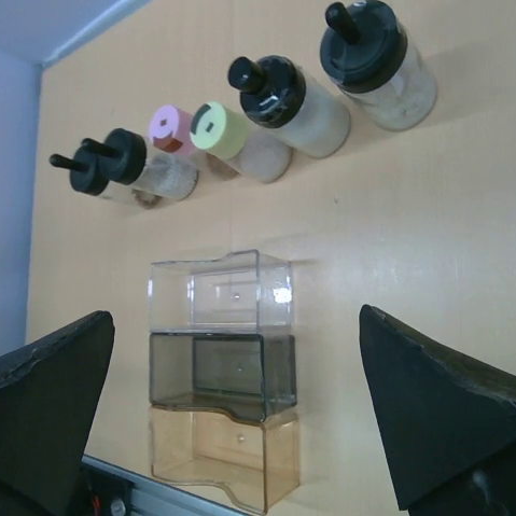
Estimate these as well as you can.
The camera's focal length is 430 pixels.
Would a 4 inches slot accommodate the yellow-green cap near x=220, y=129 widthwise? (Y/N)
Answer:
Y
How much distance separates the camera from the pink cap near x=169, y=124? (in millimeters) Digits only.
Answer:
429
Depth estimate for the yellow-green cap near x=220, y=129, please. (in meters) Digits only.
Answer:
0.384
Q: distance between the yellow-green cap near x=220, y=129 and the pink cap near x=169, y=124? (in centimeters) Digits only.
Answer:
7.3
